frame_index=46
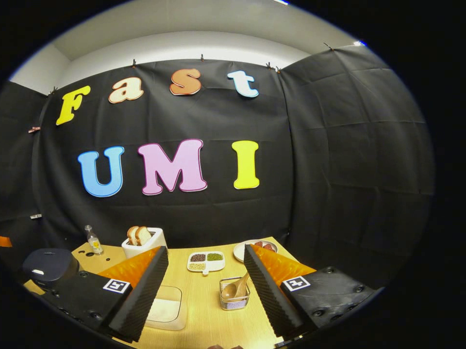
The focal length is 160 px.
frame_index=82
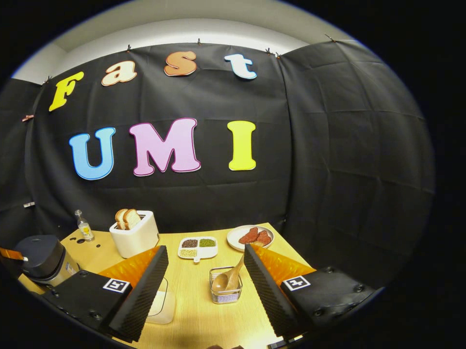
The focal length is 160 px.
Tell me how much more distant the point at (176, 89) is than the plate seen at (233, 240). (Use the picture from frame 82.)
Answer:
About 112 mm.
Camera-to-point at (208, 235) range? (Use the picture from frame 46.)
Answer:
About 831 mm.
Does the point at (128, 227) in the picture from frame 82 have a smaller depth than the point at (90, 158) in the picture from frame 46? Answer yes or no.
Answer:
Yes.
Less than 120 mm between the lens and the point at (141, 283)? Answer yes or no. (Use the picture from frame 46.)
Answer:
Yes.
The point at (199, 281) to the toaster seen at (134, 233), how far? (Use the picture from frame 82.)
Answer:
About 284 mm.
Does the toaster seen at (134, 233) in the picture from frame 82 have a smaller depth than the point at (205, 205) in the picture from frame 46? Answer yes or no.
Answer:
Yes.
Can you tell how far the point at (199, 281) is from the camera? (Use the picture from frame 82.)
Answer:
About 363 mm.
